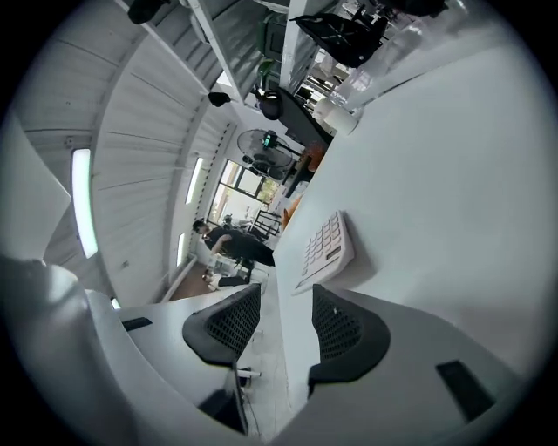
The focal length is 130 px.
The distance between the lens and the surface at column 214, row 208 is 15.2 feet.
Of the pair the surface at column 170, row 221 and the surface at column 299, row 253, the one farther out is the surface at column 170, row 221.
From the camera, the surface at column 272, row 108 is more distant than the surface at column 370, row 171 by 1.6 feet.
The distance from the surface at column 272, row 108 to the surface at column 370, row 171 is 2.7 feet.
